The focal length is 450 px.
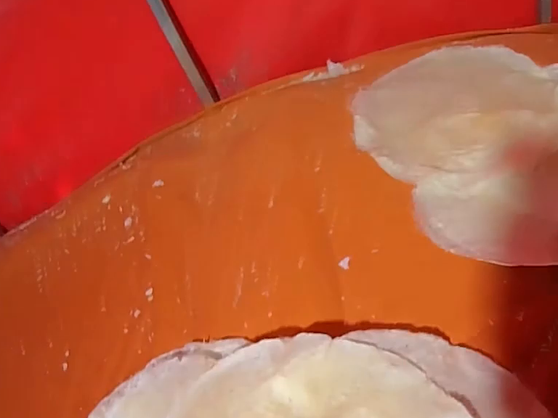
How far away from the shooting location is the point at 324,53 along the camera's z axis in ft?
2.916

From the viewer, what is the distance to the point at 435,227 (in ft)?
1.851

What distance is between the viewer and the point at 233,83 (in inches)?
37.27

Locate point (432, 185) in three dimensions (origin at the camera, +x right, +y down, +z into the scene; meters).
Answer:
(0.214, -0.037, 0.604)

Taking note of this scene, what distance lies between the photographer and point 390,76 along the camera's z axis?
0.807 metres

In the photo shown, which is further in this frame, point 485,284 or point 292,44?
point 292,44

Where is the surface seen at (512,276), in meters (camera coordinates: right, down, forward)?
(0.274, 0.075, 0.472)

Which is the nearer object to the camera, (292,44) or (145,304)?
(145,304)

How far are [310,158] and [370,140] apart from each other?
99mm

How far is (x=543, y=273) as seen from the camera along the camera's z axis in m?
0.455

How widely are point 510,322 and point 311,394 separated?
0.780 feet

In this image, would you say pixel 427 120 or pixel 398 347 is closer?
pixel 398 347

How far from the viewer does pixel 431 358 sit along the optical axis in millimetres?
434

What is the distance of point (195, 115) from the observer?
97.4 centimetres

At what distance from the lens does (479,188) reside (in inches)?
22.48

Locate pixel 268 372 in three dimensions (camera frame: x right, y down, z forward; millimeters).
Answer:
(-16, 174, 461)

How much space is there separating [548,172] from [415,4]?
46.1 centimetres

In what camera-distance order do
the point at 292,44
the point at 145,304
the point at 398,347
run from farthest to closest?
the point at 292,44 → the point at 145,304 → the point at 398,347

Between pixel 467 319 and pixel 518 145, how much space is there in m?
0.297

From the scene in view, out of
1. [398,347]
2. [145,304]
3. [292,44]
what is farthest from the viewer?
[292,44]

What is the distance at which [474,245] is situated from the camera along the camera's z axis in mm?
518

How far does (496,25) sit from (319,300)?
2.367ft

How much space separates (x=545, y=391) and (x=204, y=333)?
42.1 centimetres
